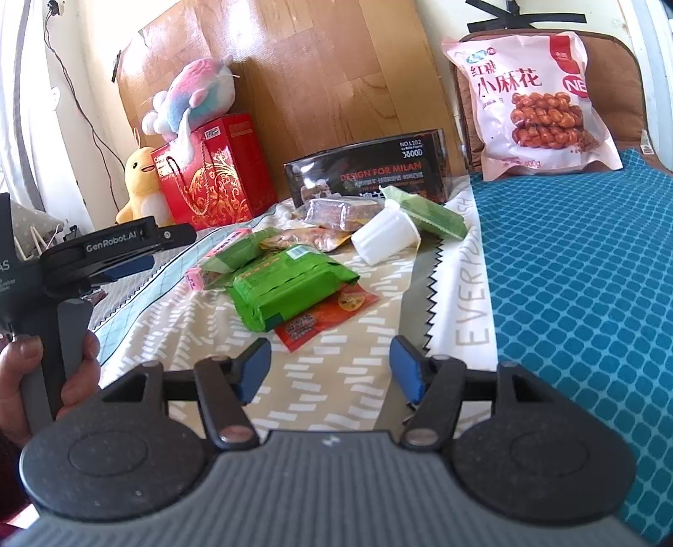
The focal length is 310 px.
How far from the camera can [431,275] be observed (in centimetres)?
20.4

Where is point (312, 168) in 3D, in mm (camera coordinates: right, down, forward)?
(-20, -126, 377)

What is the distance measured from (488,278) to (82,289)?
0.878ft

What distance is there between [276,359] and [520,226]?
217 mm

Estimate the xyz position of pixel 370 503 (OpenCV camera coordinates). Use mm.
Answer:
(7, 37, 39)

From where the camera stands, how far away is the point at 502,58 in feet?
0.982

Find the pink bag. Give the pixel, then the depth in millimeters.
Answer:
[534,106], 287 millimeters

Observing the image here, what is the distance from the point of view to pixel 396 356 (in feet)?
0.379

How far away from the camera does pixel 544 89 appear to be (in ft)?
0.902

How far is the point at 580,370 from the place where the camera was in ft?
0.335

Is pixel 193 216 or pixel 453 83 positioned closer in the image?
pixel 453 83

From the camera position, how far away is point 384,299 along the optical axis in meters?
0.200

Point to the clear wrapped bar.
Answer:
[341, 213]

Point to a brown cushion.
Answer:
[610, 85]

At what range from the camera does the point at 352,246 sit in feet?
0.927

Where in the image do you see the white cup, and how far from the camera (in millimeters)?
[385, 236], 237 millimeters

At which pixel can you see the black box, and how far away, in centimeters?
(366, 169), 34.8 centimeters

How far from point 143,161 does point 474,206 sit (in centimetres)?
61.3

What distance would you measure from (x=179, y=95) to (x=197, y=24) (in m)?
0.228

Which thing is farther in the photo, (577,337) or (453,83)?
(453,83)

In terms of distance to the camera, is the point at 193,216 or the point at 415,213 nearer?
the point at 415,213

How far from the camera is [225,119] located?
0.468 m

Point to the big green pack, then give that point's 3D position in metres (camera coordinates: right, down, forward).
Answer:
[285,285], at (-0.027, 0.010, 0.198)
